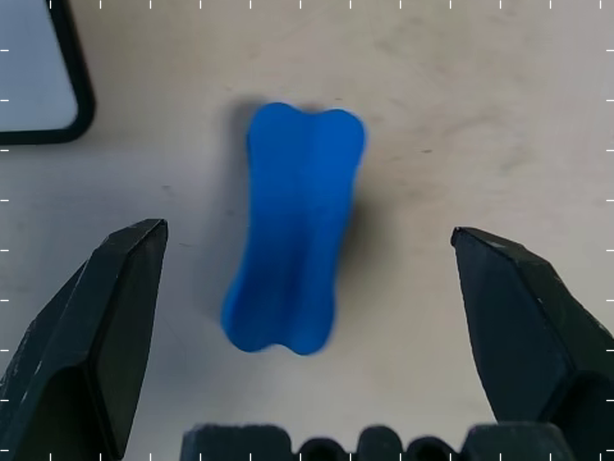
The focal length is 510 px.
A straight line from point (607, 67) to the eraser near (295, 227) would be 0.110 m long.
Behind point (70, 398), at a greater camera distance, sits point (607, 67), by 0.085 m.
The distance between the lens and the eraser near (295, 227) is 0.140 m.
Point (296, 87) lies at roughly 0.150 m from the camera.
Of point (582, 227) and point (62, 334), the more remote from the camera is point (582, 227).
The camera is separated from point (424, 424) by 0.158 m.
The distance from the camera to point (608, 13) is 0.157 m.
